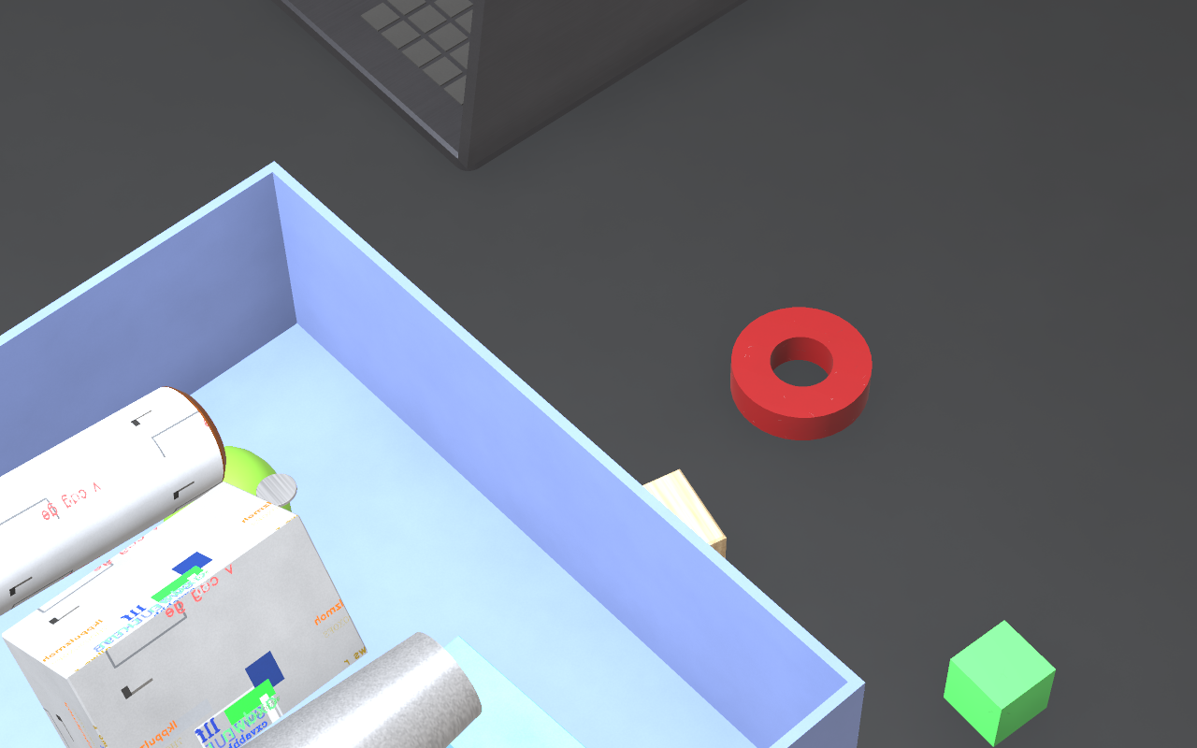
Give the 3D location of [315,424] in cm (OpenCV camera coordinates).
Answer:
(-14.3, 2.5, 132.2)

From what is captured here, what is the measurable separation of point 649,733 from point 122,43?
541 millimetres

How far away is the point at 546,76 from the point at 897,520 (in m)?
0.312

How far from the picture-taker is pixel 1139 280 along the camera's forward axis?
137.8 cm

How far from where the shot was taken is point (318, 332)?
1.345m

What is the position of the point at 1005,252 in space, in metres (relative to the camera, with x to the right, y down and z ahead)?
(0.216, -0.064, 1.390)

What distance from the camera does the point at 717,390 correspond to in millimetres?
1336

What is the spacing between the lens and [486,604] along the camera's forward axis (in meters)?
1.255

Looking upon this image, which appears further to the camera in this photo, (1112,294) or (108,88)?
(108,88)

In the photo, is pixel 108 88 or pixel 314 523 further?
pixel 108 88

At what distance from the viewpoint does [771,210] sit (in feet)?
4.627

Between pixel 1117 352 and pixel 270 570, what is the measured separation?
48.0 centimetres

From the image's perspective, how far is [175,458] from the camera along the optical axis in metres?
1.177

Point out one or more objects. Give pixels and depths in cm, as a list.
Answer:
- coin (277, 489): 122.5 cm

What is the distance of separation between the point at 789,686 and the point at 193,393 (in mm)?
372

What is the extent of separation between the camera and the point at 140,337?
1.276 m

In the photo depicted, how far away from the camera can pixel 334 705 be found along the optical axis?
1118 mm

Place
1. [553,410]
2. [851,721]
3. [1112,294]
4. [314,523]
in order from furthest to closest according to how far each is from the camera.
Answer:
[1112,294]
[314,523]
[553,410]
[851,721]
